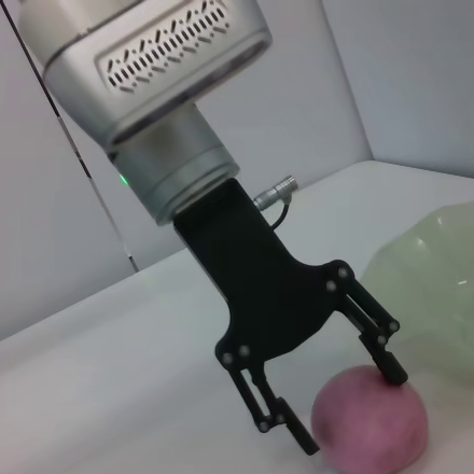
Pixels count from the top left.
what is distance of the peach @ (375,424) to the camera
It's roughly 36.3 cm from the lens.

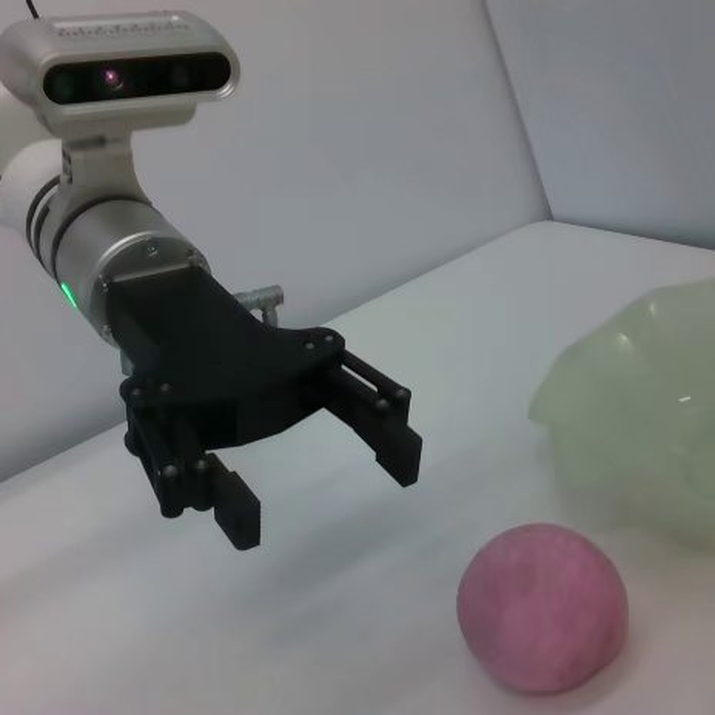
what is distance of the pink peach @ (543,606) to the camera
It's roughly 35.8 cm from the lens.

